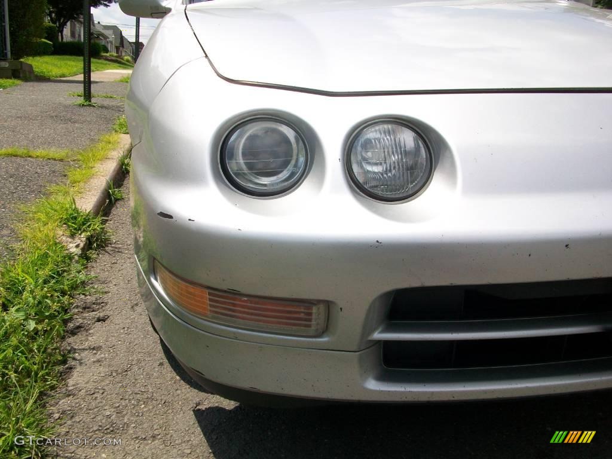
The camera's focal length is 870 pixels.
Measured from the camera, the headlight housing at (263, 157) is 1.28 meters away.
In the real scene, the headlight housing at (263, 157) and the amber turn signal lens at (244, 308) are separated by 0.22 meters, point to point.
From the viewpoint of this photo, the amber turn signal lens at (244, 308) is 1.26 meters away.
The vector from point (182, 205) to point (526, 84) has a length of 0.55 meters.
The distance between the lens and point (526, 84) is 1.33 meters.
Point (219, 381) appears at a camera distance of 1.30 meters.
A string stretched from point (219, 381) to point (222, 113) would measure 0.40 meters.
